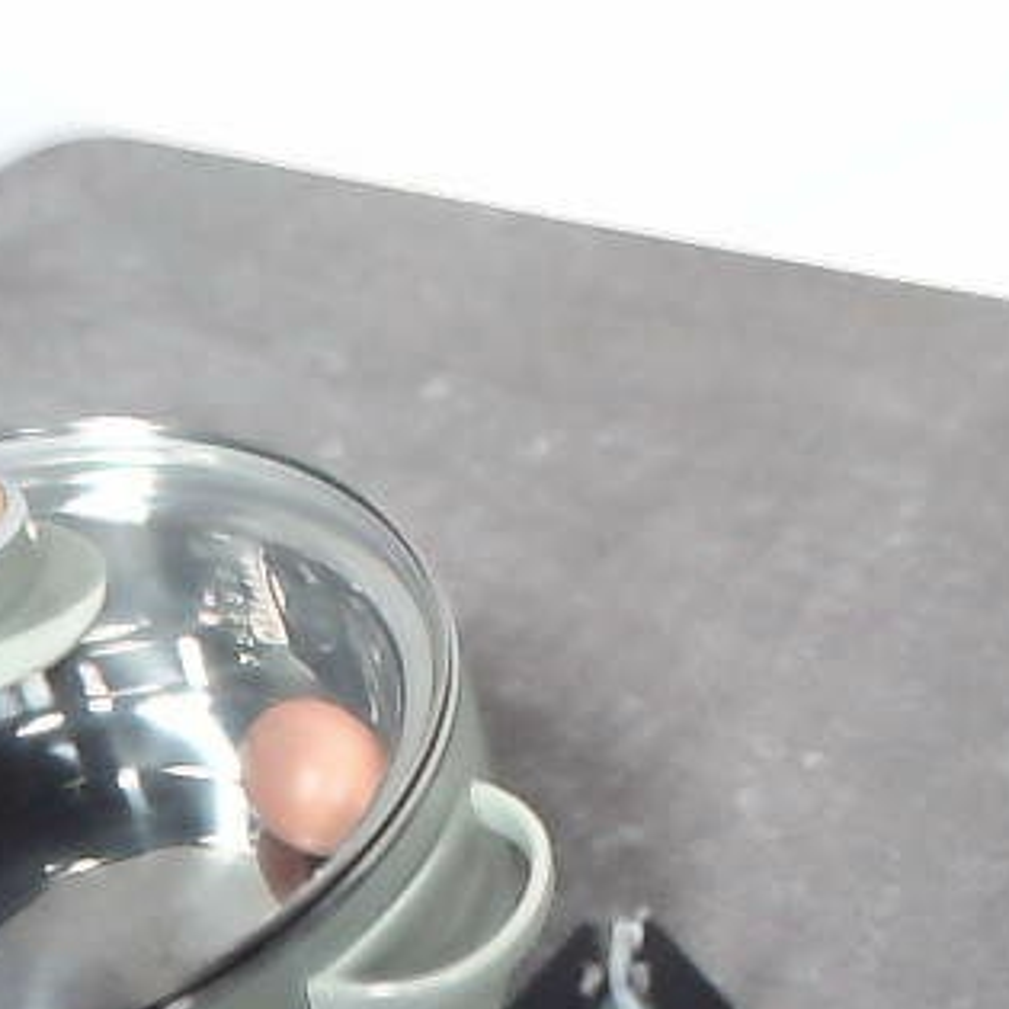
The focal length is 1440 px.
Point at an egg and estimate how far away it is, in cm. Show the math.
Position in the image: (312, 773)
Edges: (266, 830), (349, 713)
Size in pixels = √((349 − 266)² + (830 − 713)²) = 143 px
Real size ≈ 4.4 cm
Distance = focal length × real size ÷ size in pixels = 1440 × 4.4 ÷ 143 = 44.3 cm
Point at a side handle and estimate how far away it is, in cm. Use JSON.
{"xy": [434, 927], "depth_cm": 35.4}
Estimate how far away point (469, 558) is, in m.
0.64
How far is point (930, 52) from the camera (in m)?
0.73
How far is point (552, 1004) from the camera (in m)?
0.11
